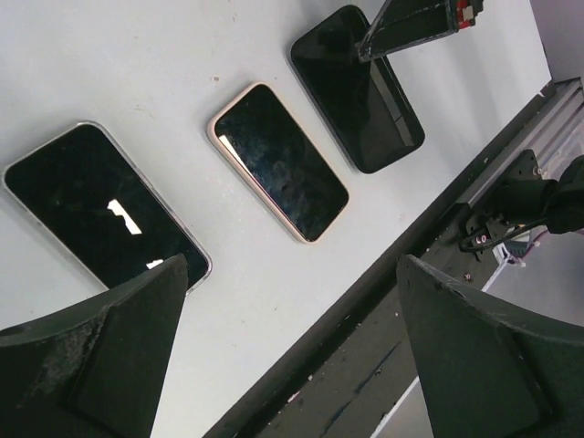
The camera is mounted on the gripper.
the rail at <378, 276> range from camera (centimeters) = 41.4
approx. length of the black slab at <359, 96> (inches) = 6.5
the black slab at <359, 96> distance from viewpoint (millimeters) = 376
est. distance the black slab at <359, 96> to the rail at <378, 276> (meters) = 0.201
